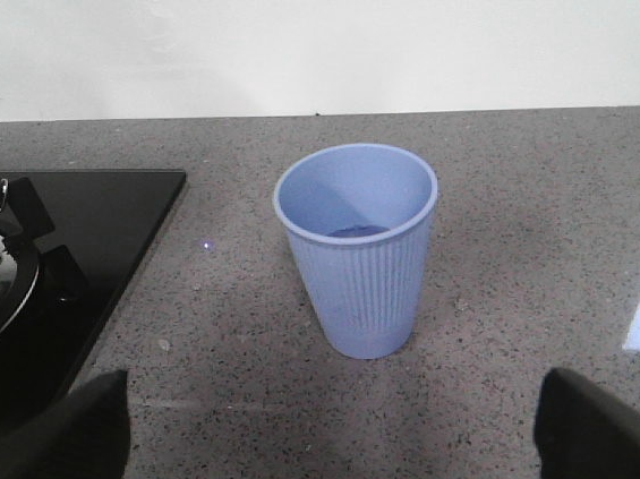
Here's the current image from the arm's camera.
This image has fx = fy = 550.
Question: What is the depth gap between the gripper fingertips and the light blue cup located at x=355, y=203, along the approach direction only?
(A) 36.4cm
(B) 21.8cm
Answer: (B)

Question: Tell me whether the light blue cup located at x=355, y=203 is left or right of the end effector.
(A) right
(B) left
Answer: (A)

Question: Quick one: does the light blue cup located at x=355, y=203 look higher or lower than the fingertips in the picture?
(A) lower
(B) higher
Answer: (B)

